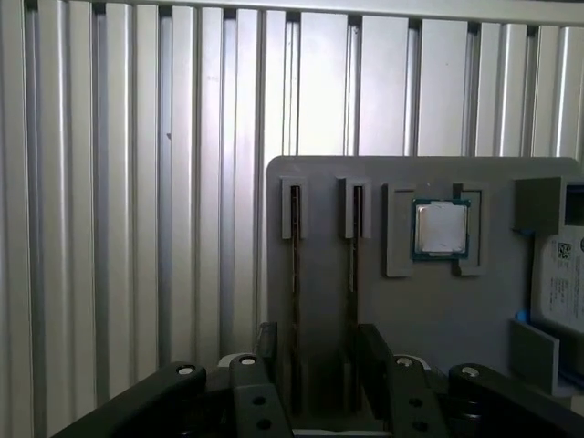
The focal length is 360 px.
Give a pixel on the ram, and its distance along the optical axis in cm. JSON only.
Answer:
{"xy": [299, 274], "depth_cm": 22.6}

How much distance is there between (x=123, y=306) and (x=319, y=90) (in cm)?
18.7

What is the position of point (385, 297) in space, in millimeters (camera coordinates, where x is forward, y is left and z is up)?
(231, -60, -48)

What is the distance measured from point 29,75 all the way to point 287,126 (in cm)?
16.3

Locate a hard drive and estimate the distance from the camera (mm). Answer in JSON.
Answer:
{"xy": [559, 292], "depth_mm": 209}

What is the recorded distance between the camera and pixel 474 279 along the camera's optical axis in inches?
9.21

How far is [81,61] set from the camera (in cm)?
22.1

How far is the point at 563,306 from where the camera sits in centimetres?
20.6

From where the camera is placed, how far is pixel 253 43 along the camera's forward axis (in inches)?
8.85

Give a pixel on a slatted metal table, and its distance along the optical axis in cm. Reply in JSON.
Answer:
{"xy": [109, 182], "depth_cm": 22.6}

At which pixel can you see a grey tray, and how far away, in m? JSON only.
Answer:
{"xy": [428, 319], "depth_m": 0.234}

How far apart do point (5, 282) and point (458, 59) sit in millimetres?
324

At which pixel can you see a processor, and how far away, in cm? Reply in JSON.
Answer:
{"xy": [440, 227], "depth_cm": 21.9}

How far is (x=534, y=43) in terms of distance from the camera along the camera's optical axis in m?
0.234

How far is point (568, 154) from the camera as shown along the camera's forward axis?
238mm

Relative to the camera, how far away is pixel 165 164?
228 mm

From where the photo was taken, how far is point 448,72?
0.759 feet

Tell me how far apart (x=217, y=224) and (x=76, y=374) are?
0.135 meters

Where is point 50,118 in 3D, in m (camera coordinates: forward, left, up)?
(0.222, 0.150, 0.065)
